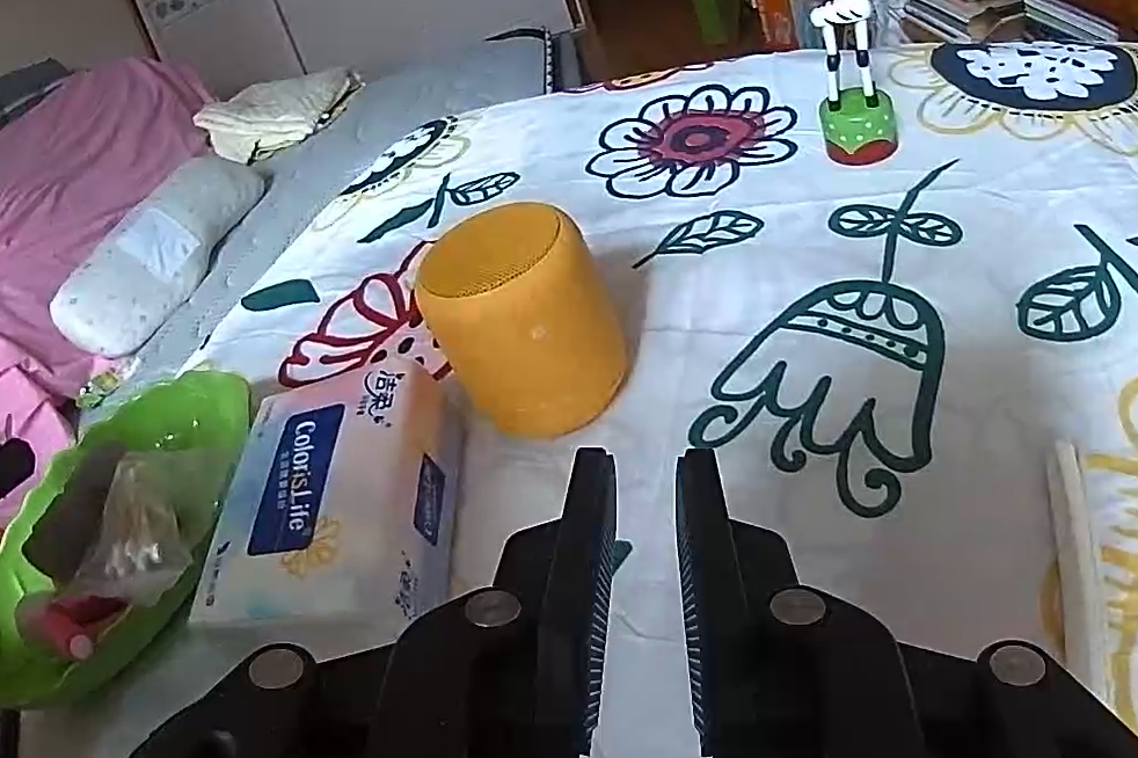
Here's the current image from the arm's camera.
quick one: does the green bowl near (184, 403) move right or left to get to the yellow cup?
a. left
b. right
b
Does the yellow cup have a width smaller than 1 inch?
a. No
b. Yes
a
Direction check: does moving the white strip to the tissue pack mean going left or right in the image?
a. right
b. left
b
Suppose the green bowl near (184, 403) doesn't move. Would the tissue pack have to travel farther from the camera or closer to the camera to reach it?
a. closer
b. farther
b
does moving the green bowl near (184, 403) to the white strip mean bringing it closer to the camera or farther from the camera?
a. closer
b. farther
a
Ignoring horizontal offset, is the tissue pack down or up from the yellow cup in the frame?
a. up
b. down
b
